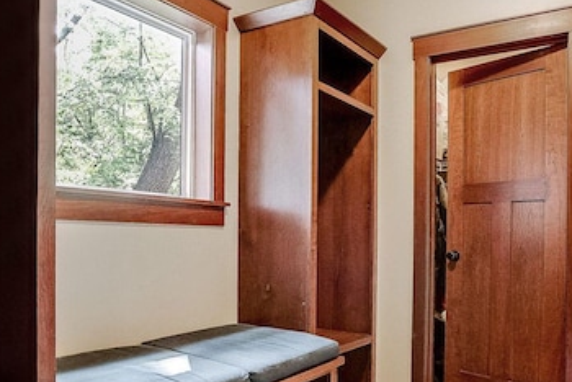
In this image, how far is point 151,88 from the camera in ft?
7.80

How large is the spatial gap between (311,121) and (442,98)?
170cm

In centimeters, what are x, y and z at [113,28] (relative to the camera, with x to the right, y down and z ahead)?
(-71, -67, 224)

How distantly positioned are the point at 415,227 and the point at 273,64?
116cm

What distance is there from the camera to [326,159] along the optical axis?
10.3ft

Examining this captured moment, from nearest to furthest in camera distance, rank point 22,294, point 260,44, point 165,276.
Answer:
point 22,294 < point 165,276 < point 260,44

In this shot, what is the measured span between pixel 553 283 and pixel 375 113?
134 centimetres

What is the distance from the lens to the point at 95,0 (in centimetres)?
217

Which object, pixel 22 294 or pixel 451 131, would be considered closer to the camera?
pixel 22 294

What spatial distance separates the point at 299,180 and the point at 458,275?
1244 mm

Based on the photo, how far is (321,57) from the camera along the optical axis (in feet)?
10.1

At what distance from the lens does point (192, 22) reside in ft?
8.32

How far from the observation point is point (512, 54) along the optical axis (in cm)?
293

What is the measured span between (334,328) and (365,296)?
11.6 inches

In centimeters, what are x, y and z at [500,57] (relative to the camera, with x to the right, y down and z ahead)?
(127, -78, 300)

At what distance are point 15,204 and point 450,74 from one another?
258 centimetres

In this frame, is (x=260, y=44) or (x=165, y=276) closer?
(x=165, y=276)

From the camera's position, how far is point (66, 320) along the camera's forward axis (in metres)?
1.87

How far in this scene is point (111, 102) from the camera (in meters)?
2.19

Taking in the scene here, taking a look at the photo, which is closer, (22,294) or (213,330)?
(22,294)

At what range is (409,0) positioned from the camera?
2.97 m

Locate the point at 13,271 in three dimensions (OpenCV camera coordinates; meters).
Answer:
(-0.73, 0.22, 1.41)

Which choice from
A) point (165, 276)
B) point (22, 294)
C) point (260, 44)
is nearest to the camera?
point (22, 294)
